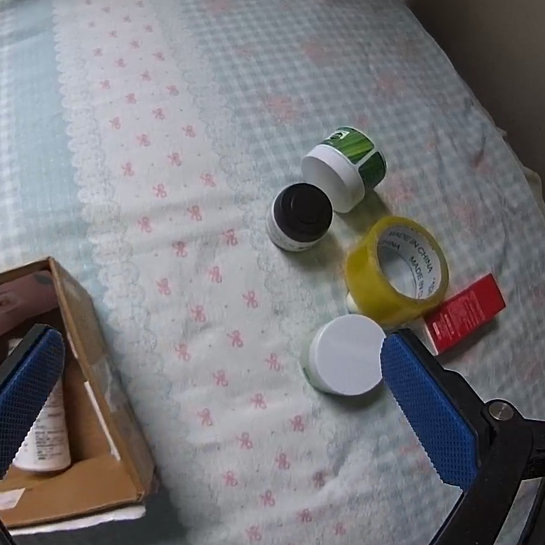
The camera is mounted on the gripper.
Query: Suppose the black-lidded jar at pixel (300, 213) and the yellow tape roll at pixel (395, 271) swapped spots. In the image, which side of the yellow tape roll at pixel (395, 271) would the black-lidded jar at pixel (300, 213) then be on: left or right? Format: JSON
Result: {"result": "right"}
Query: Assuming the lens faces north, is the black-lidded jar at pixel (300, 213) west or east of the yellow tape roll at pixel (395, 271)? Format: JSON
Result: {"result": "west"}
